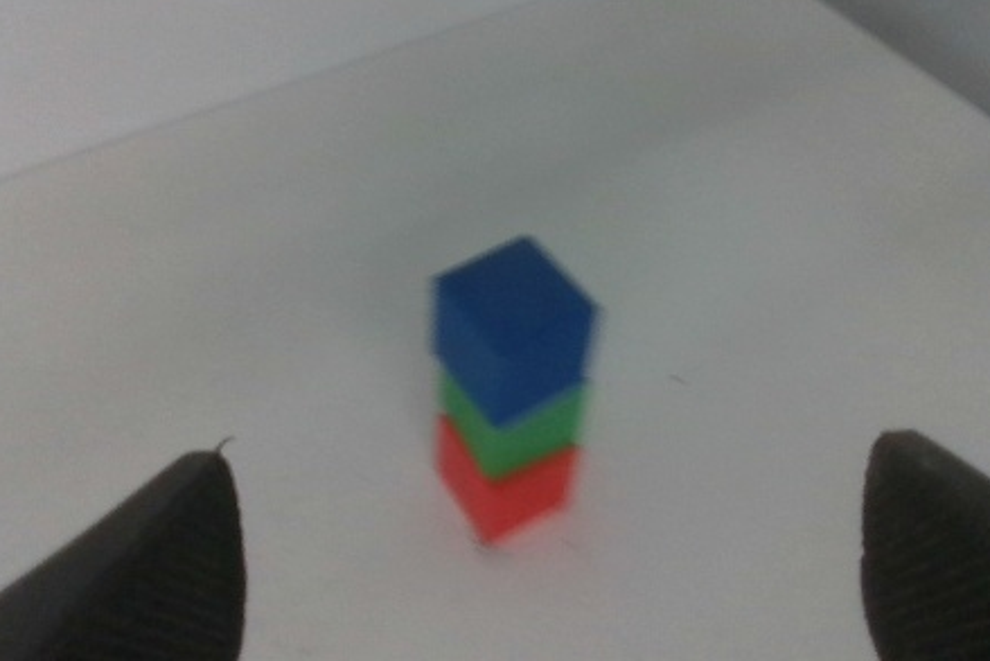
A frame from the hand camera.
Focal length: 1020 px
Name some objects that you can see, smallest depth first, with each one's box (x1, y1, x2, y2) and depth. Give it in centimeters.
- blue cube: [433, 237, 598, 426]; 39.9 cm
- green cube: [442, 372, 586, 481]; 43.8 cm
- red cube: [437, 417, 577, 544]; 46.8 cm

